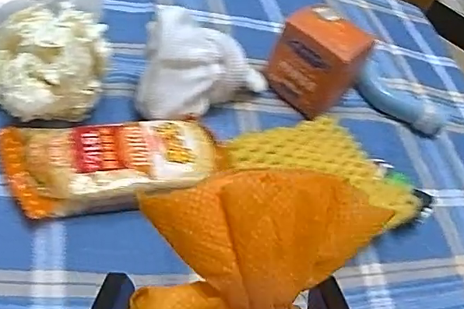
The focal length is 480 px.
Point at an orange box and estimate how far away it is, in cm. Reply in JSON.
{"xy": [321, 50], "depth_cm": 25.9}
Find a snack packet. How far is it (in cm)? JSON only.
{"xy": [96, 166], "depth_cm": 19.9}
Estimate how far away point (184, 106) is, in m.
0.235
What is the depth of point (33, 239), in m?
0.190
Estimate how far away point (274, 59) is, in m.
0.283
